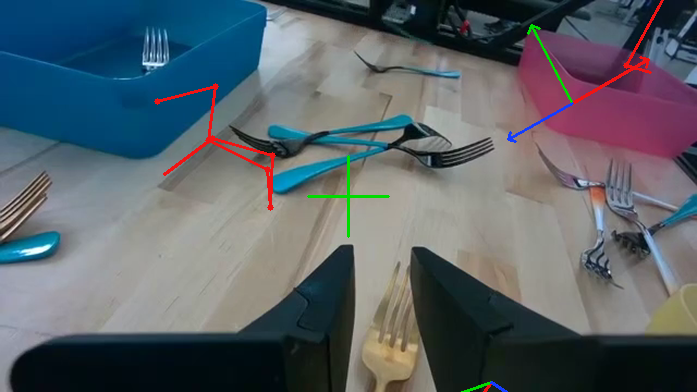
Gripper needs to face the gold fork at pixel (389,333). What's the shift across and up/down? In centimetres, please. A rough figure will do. 1 centimetre right / 8 centimetres down
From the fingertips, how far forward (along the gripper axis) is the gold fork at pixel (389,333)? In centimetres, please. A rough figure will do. 6 centimetres
